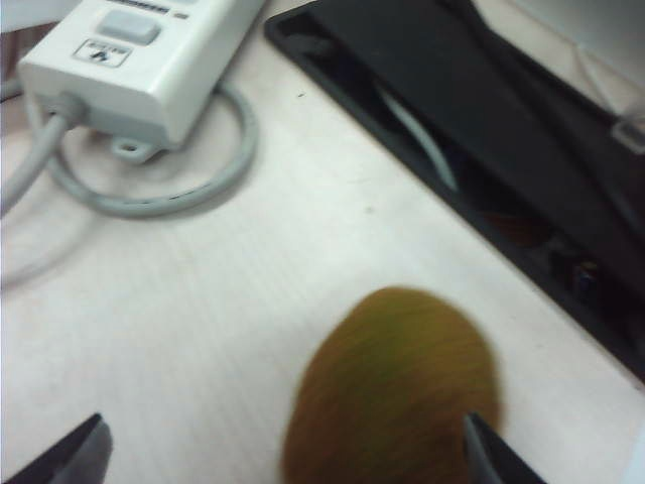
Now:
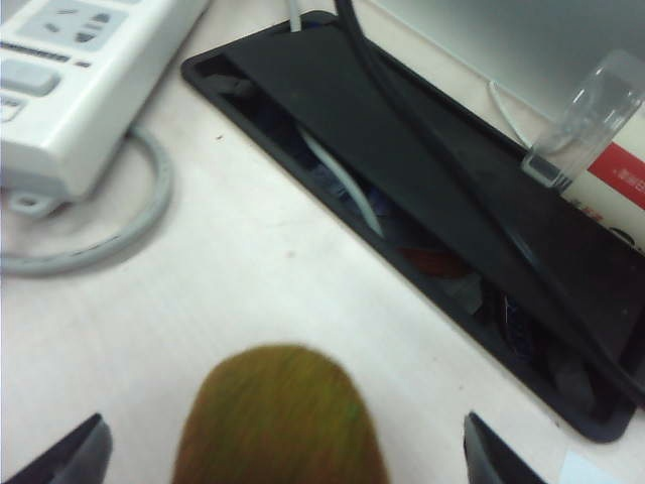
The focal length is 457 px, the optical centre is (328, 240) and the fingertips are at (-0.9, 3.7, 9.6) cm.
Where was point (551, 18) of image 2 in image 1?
out of view
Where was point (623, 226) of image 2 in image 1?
out of view
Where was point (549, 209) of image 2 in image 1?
[639, 176]
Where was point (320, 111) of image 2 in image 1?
[402, 70]
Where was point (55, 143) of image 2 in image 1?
[160, 89]
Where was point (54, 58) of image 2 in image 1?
[155, 10]
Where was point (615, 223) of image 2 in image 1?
out of view
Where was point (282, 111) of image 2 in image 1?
[363, 70]
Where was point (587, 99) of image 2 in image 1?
out of view
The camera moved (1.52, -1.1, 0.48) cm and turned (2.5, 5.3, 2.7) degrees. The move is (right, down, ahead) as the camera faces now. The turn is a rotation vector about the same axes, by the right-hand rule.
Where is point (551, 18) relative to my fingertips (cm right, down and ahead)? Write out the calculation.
Match in image 1: out of view, so can't triangulate
Estimated depth ≈ 24.5 cm
Right of the camera = (x - centre x) · depth / focal length = (551 - 328) · 24.5 / 457 = 12.0 cm
Down from the camera = (y - centre y) · depth / focal length = (18 - 240) · 24.5 / 457 = -11.9 cm
Offset = (right, down, depth) - fingertips = (12.0, -11.9, 24.5) - (-0.9, 3.7, 9.6) = (12.9, -15.6, 14.9) cm
Would the fingertips close on that exact spot? no
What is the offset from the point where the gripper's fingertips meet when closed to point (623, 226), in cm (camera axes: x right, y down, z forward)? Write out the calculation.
Match in image 1: out of view, so can't triangulate
Estimated depth ≈ 20.1 cm
Right of the camera = (x - centre x) · depth / focal length = (623 - 328) · 20.1 / 457 = 13.0 cm
Down from the camera = (y - centre y) · depth / focal length = (226 - 240) · 20.1 / 457 = -0.6 cm
Offset = (right, down, depth) - fingertips = (13.0, -0.6, 20.1) - (-0.9, 3.7, 9.6) = (13.9, -4.3, 10.5) cm
Would the fingertips close on that exact spot? no
